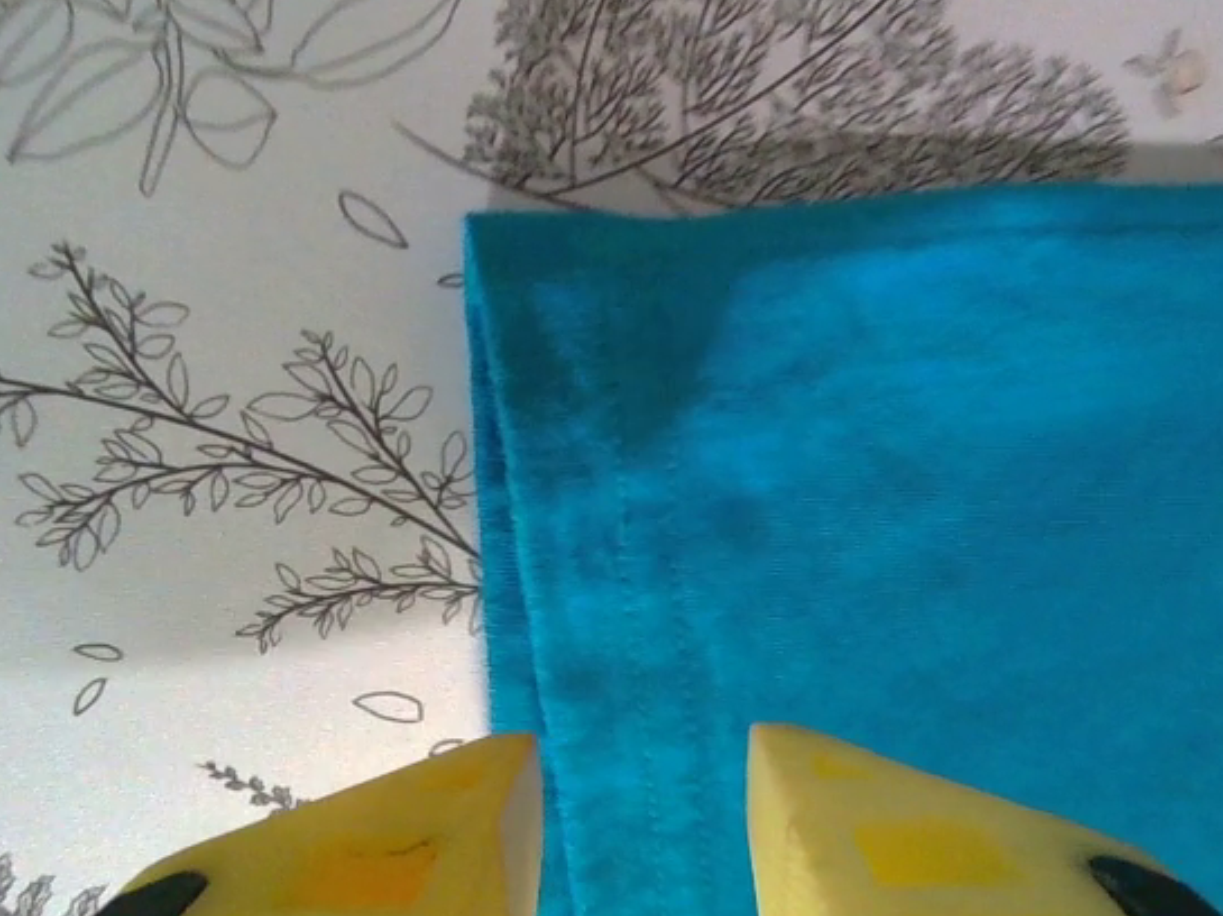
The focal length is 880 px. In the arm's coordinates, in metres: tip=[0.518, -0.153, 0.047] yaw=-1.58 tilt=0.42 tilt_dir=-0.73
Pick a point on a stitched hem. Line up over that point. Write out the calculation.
Stitched hem: pixel (600, 587)
Spot straight below the gripper: (597, 691)
Error right in the image ≈ 0.001 m
Error up in the image ≈ 0.014 m
Image right, in the arm's axes = (cos(yaw), sin(yaw)) = (cos(-1.58), sin(-1.58)) = (-0.009, -1.000)
Image up, in the arm's axes = (-sin(yaw), cos(yaw)) = (1.000, -0.009)
Move = error right × image right + error up × image up = 0.001 × (-0.009, -1.000) + 0.014 × (1.000, -0.009) = (0.014, -0.001) m
Target = tip + move = (0.518, -0.153) + (0.014, -0.001) = (0.532, -0.154) m
Distance to move = √(0.014² + (-0.001)²) = 0.014 m
Lined up already (within 0.02 m)? 0.014 < 0.02, so yes
